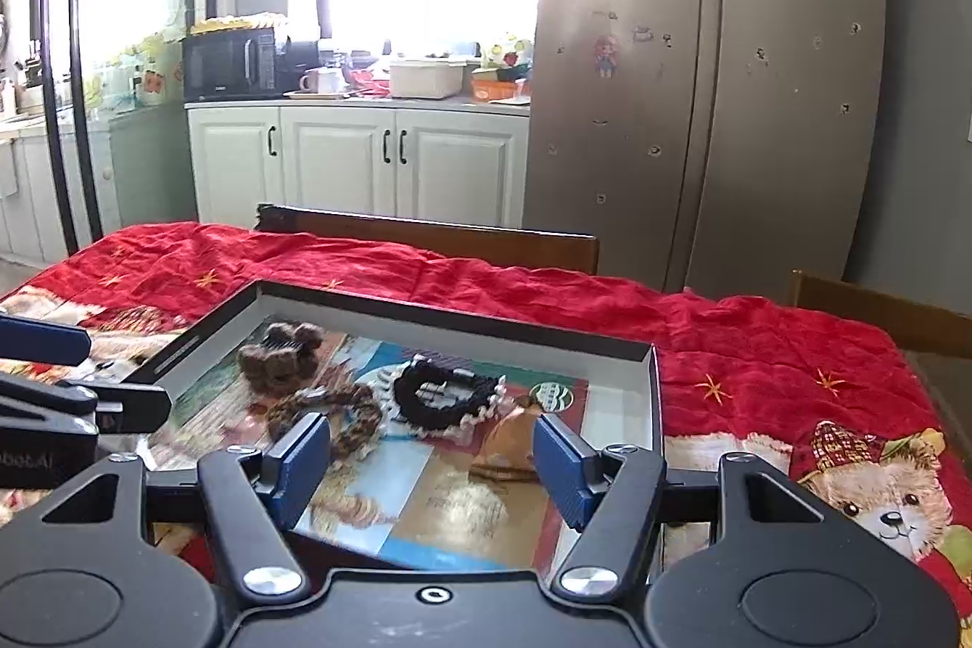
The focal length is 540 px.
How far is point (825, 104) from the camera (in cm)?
99.5
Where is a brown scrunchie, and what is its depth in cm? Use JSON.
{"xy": [277, 363], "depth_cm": 33.9}
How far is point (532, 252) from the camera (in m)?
0.619
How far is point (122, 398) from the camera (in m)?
0.161
